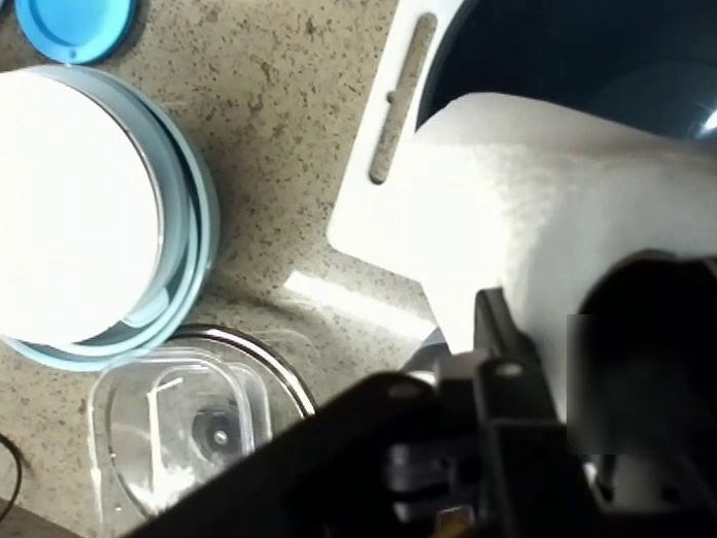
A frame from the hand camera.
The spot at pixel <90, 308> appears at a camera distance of 20.1in.
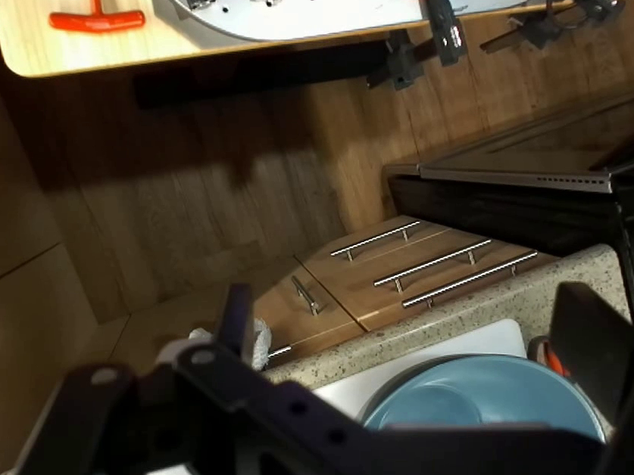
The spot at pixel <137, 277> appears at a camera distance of 55.5in.
